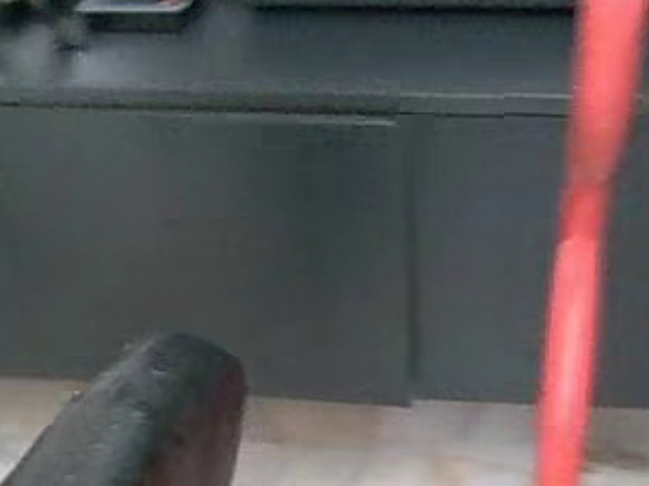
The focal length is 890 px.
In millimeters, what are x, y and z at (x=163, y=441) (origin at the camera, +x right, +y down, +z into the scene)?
(-13, 17, 73)

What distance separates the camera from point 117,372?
0.271 ft

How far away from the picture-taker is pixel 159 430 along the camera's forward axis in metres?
0.074

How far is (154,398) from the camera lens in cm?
7.7

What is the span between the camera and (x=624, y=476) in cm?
101.9

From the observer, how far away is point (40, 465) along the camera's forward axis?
0.068 meters

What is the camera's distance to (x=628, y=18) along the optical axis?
0.103 metres

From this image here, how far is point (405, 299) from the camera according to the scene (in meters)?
0.794

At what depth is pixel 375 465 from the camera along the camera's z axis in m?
1.076

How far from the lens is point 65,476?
0.218 ft
